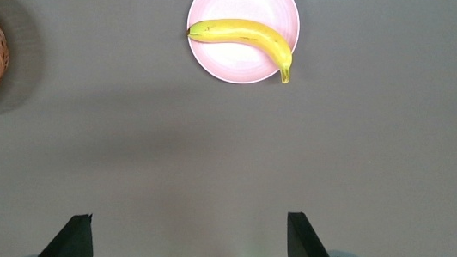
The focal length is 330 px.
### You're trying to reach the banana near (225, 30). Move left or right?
Right.

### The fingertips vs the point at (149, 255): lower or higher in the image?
Higher.

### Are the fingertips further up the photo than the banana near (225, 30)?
No.

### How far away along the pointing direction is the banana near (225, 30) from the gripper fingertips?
0.424 metres.

